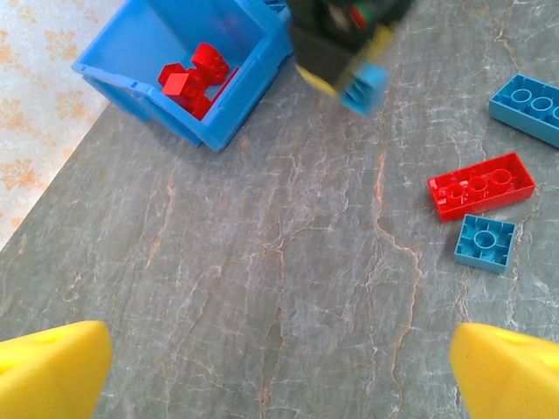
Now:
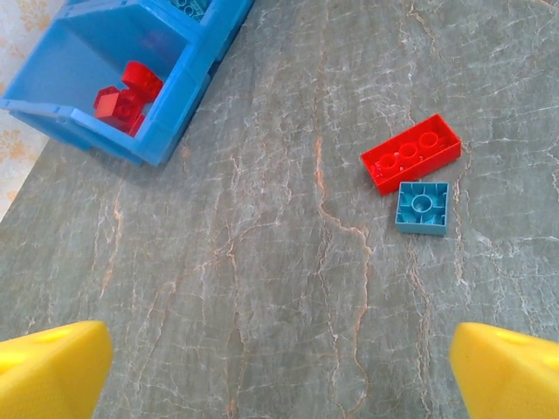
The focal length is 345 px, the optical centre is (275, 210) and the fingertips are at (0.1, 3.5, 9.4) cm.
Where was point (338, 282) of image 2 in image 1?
[385, 298]
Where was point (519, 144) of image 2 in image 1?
out of view
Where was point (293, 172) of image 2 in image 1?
[352, 181]
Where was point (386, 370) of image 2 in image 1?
[422, 391]
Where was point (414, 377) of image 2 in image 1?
[449, 403]
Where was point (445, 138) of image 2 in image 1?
[518, 177]
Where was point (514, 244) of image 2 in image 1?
out of view
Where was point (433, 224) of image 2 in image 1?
[493, 262]
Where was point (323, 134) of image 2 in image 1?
[388, 149]
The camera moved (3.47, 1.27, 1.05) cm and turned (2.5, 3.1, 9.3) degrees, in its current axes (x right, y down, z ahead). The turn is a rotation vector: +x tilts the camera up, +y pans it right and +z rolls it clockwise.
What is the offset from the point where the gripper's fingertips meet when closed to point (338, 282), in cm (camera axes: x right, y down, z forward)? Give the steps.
Match in image 1: (385, 298)
Lens distortion: small
Corrected for the turn = (385, 298) rotated by (-2.5, -3.1, -9.3) degrees = (380, 295)
Parallax in x = 380 - 338 = 42 px
Pixels from centre = 380 - 275 = 105 px
Depth = (focal length · move right - pixels from centre · move ahead) / parallax = (345 · 3.47 - 105 · 1.05) / 42 = (1197.15 - 110.25) / 42 = 1086.9 / 42 = 25.9 cm
Right of the camera = (x - centre x) · depth / focal length = (338 - 275) · 25.9 / 345 = 4.7 cm
Down from the camera = (y - centre y) · depth / focal length = (282 - 210) · 25.9 / 345 = 5.4 cm
From the fingertips = (right, down, depth) - fingertips = (4.7, 5.4, 25.9) - (0.1, 3.5, 9.4) = (4.6, 1.9, 16.5) cm
Would closing now pinch that exact spot? no
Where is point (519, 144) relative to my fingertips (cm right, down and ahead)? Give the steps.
Match in image 1: out of view, so can't triangulate
Depth by eye ≈ 24.0 cm
Right of the camera ≈ 17.2 cm
Down from the camera ≈ -4.6 cm
From the fingertips = (right, down, depth) - fingertips = (17.2, -4.6, 24.0) - (0.1, 3.5, 9.4) = (17.1, -8.1, 14.6) cm
Would closing now pinch that exact spot? no
